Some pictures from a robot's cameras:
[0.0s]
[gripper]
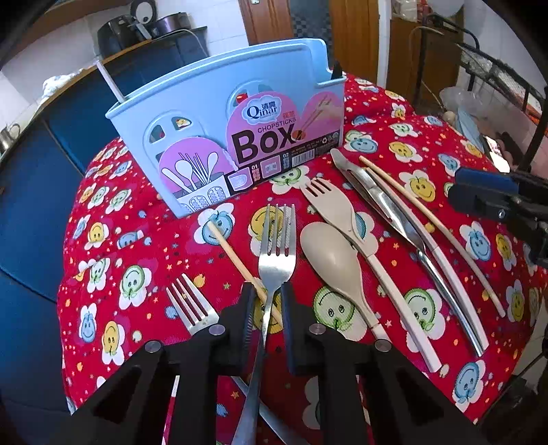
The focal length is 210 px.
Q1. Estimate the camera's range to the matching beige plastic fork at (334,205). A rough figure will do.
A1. 14 cm

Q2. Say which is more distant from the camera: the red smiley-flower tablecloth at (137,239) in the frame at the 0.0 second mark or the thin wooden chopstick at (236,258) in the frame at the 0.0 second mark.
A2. The red smiley-flower tablecloth

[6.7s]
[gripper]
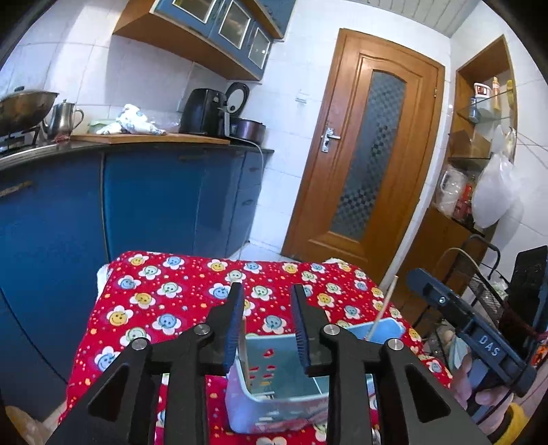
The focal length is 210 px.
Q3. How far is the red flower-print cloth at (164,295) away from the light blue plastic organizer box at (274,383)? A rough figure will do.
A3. 21 cm

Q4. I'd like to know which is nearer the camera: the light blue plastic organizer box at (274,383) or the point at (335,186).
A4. The light blue plastic organizer box at (274,383)

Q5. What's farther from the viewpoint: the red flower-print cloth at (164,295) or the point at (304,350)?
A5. The red flower-print cloth at (164,295)

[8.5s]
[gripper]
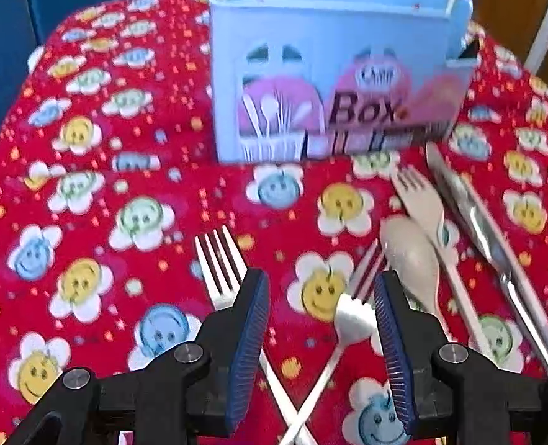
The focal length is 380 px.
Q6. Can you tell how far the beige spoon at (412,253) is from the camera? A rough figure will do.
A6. 20 cm

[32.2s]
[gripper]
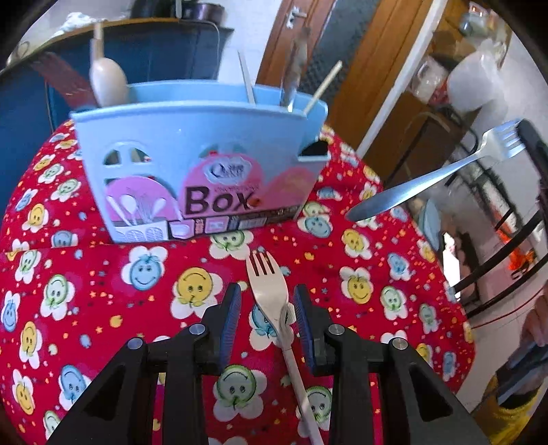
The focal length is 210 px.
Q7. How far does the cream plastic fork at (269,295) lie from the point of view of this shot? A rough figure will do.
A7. 15 cm

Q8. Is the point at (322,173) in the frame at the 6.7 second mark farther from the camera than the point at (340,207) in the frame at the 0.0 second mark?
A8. Yes

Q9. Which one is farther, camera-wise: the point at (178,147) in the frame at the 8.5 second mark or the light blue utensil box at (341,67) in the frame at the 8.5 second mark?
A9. The point at (178,147) in the frame at the 8.5 second mark

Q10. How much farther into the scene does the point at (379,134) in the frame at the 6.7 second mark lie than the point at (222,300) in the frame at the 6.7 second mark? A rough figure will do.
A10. 86 cm

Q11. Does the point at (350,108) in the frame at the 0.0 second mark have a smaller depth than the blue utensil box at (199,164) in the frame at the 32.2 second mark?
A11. No

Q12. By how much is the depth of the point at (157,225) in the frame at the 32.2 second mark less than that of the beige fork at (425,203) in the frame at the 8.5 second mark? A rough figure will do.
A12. 8 cm

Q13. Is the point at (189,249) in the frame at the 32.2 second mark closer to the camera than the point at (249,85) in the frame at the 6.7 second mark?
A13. Yes

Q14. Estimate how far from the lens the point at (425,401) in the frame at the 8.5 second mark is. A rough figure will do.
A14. 7 cm

